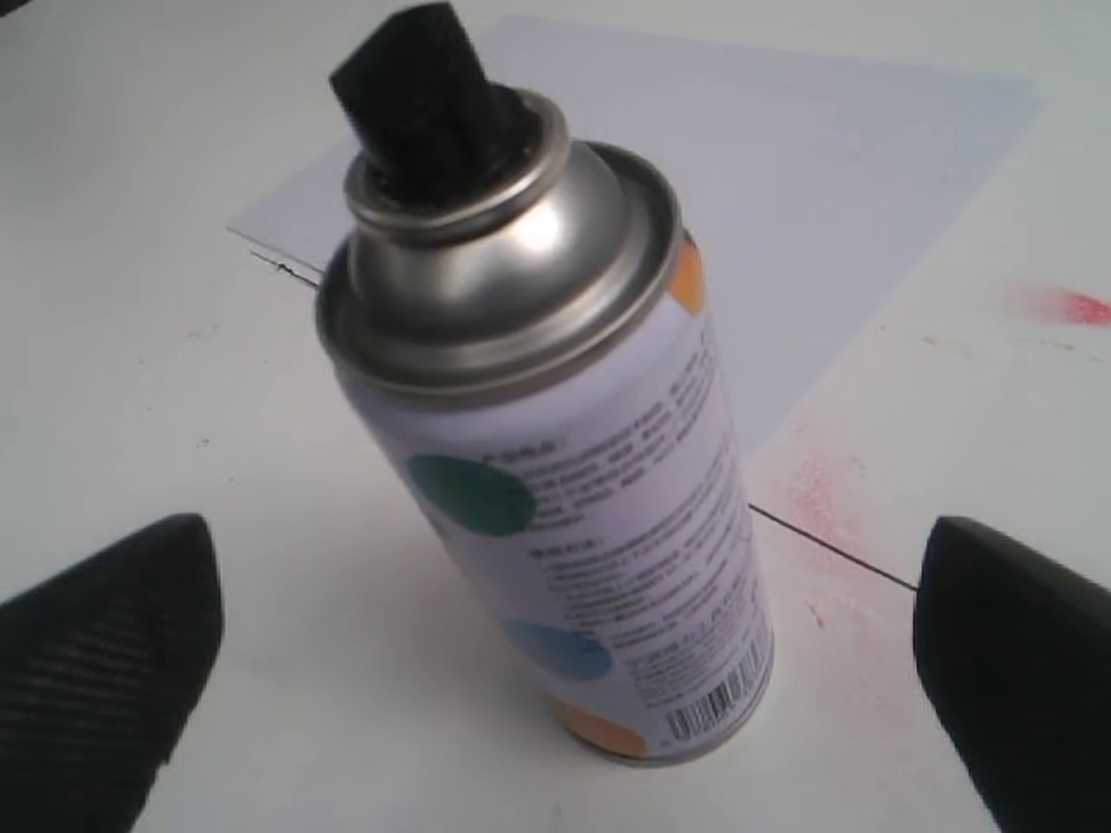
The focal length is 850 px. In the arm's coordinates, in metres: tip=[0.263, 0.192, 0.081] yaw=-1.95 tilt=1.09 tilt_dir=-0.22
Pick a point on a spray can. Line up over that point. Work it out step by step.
Spray can: pixel (514, 320)
Where the gripper would land: (675, 818)
Offset right in the image ≈ 0.001 m
Offset up in the image ≈ 0.028 m
Image right, in the arm's axes = (cos(yaw), sin(yaw)) = (cos(-1.95), sin(-1.95)) = (-0.370, -0.929)
Image up, in the arm's axes = (-sin(yaw), cos(yaw)) = (0.929, -0.370)
Move = offset right × image right + offset up × image up = 0.001 × (-0.370, -0.929) + 0.028 × (0.929, -0.370) = (0.026, -0.011) m
Target = tip + move = (0.263, 0.192) + (0.026, -0.011) = (0.289, 0.181) m
Length of the move = √(0.026² + (-0.011)²) = 0.028 m
Lined up before the move (within 0.02 m)? 0.028 ≥ 0.02, so no
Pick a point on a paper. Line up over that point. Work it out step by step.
Paper: pixel (820, 172)
Where the gripper would land: (675, 818)
Offset right in the image ≈ 0.076 m
Offset up in the image ≈ 0.233 m
Image right, in the arm's axes = (cos(yaw), sin(yaw)) = (cos(-1.95), sin(-1.95)) = (-0.370, -0.929)
Image up, in the arm's axes = (-sin(yaw), cos(yaw)) = (0.929, -0.370)
Move = offset right × image right + offset up × image up = 0.076 × (-0.370, -0.929) + 0.233 × (0.929, -0.370) = (0.188, -0.157) m
Target = tip + move = (0.263, 0.192) + (0.188, -0.157) = (0.451, 0.035) m
Length of the move = √(0.188² + (-0.157)²) = 0.245 m
Lined up before the move (within 0.02 m)? 0.245 ≥ 0.02, so no
